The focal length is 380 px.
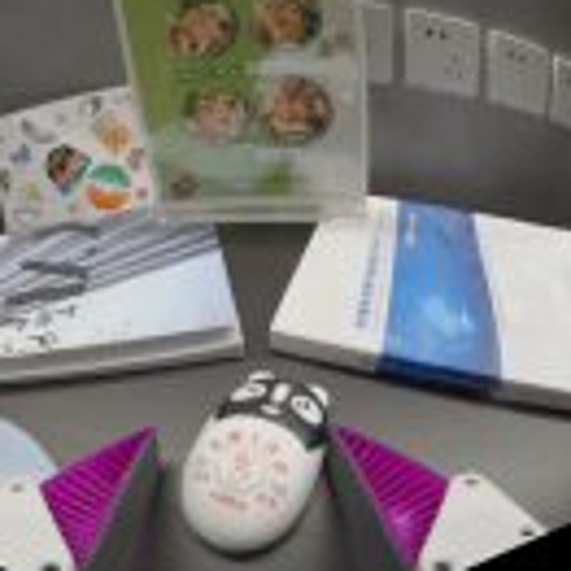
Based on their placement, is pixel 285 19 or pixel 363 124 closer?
pixel 285 19

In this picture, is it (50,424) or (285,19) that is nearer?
(50,424)

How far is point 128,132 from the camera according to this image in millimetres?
374

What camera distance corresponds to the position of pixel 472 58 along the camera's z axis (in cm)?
32.1

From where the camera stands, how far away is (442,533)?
0.07m

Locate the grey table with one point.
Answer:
[272,289]

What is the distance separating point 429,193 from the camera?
1.398 feet

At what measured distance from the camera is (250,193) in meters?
0.36

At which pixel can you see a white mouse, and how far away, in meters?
(259,464), 0.134 meters

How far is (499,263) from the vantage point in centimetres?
30.5

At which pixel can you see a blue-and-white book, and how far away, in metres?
[468,302], 0.266 metres

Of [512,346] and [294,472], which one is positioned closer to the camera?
[294,472]

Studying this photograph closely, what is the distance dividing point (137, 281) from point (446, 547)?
0.944 feet

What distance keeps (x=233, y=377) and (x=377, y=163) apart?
29.4 centimetres

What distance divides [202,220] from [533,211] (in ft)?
1.40

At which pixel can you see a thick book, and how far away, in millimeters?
(63, 307), 269 millimeters

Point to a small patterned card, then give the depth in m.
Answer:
(76, 159), 0.373 m

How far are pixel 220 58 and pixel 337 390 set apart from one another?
27.8 cm

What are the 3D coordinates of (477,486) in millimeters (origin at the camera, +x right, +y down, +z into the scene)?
(62, 61, 94)

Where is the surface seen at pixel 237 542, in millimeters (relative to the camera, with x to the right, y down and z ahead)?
(-15, 99, 122)

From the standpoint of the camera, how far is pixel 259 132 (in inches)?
12.73

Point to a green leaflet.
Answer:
[237,63]

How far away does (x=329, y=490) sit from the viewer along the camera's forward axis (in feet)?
0.59
